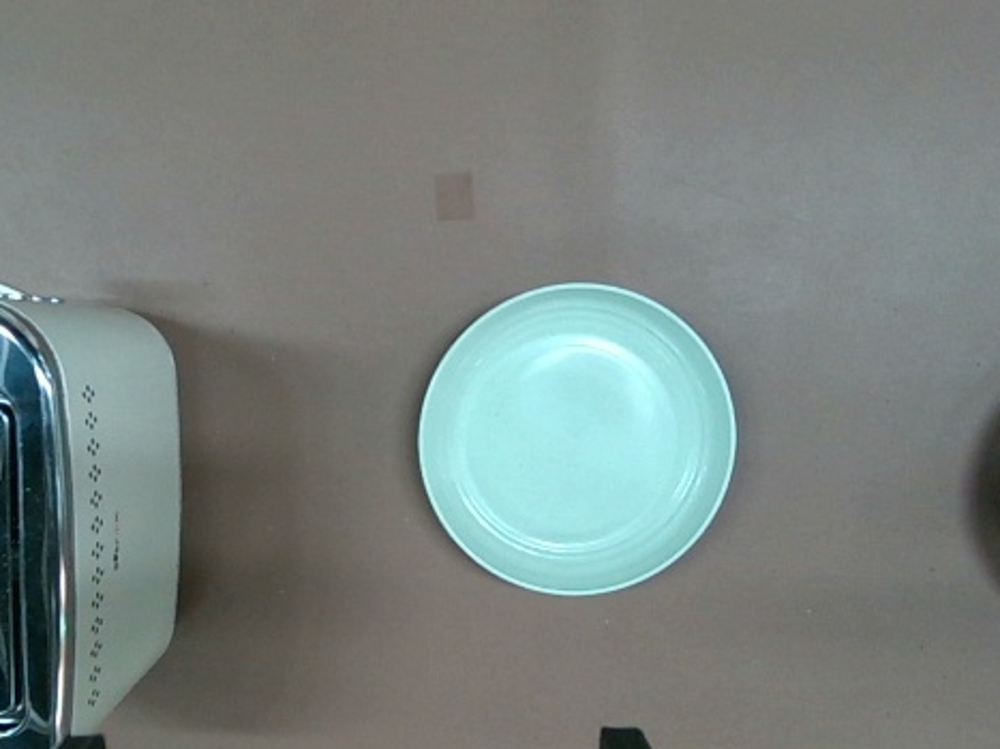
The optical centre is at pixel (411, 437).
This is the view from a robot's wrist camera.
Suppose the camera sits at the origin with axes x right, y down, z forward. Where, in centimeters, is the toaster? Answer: -15.7, 3.0, 42.8
